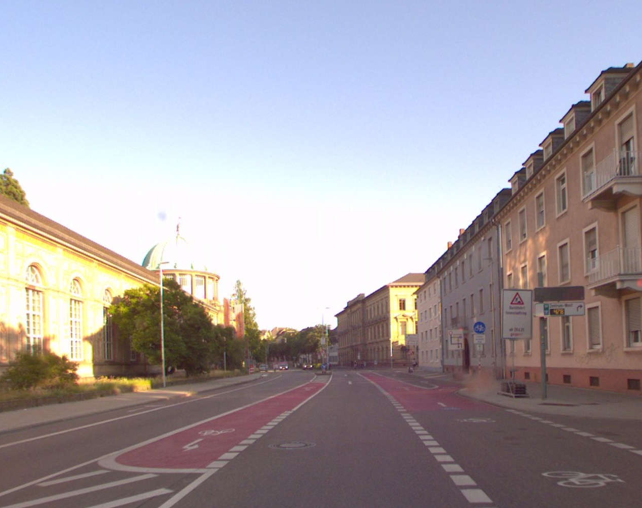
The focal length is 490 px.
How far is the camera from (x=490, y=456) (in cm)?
705

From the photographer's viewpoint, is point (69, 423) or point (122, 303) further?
point (122, 303)

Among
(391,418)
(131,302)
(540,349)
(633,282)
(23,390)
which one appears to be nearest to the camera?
(391,418)

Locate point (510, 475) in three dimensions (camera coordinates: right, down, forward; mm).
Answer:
(2457, 2775, 5786)

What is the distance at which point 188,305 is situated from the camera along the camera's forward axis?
138 feet

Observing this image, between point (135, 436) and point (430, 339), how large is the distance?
54630mm

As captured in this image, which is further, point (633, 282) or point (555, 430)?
point (633, 282)

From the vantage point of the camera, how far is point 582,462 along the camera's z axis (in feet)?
20.8

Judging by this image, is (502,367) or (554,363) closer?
(554,363)

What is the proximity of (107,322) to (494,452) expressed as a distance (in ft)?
129

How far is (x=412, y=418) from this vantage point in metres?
12.3

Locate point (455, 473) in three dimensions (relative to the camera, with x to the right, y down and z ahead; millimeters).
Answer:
(1805, 2859, 6068)

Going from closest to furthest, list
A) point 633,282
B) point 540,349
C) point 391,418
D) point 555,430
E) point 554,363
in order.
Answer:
point 555,430 < point 391,418 < point 633,282 < point 554,363 < point 540,349

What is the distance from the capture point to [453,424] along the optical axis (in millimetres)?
10712

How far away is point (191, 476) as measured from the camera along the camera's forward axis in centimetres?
635

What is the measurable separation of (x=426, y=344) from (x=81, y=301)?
42.9m

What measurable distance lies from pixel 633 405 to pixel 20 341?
30480mm

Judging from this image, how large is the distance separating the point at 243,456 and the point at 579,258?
791 inches

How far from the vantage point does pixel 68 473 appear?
7172mm

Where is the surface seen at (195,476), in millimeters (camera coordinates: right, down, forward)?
(-1683, 2937, 6365)

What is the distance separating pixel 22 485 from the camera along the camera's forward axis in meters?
6.39

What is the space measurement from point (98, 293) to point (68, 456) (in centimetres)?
3294

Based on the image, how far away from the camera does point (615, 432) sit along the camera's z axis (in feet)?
29.5
